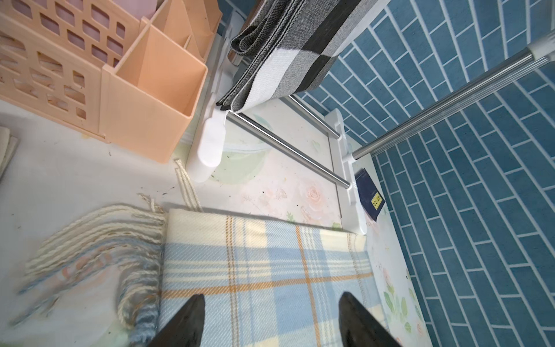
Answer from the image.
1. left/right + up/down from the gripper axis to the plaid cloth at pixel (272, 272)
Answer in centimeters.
right: 0.2; down: 13.4
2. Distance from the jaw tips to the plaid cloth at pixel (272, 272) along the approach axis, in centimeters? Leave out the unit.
12.7
